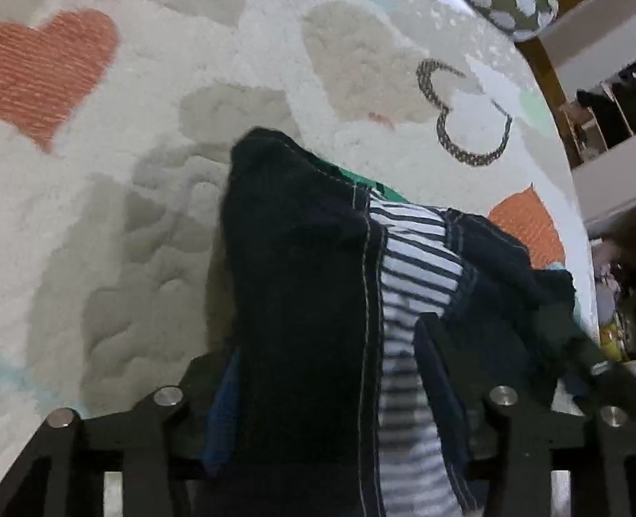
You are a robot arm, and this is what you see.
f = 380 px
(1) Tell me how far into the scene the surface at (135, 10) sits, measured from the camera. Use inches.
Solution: 6.6 in
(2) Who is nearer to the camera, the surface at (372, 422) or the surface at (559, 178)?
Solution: the surface at (372, 422)
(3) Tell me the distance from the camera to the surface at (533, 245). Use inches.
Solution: 11.0 in
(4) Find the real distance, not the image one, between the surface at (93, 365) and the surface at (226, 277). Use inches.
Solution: 2.7 in
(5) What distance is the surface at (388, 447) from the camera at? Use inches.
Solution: 4.7 in
